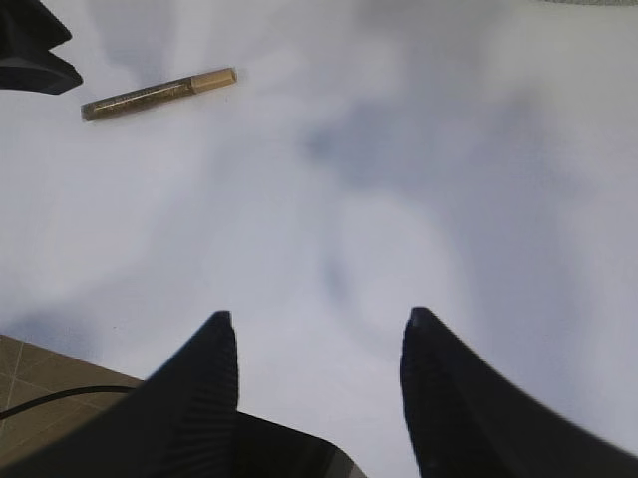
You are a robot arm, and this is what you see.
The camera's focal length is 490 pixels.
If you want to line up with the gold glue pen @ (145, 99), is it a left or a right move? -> The answer is left.
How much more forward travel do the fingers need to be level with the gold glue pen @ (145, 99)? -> 12in ahead.
